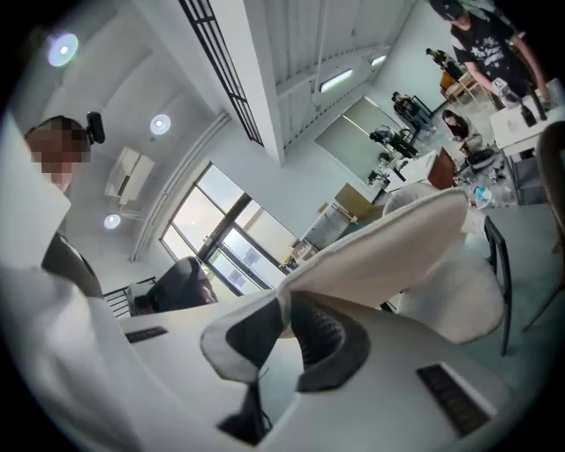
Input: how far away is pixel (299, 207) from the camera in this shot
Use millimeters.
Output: 3519
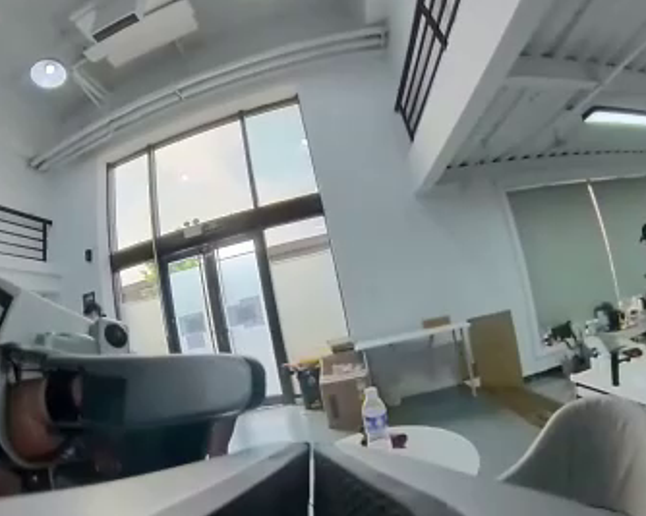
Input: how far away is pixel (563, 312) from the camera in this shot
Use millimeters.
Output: 3494
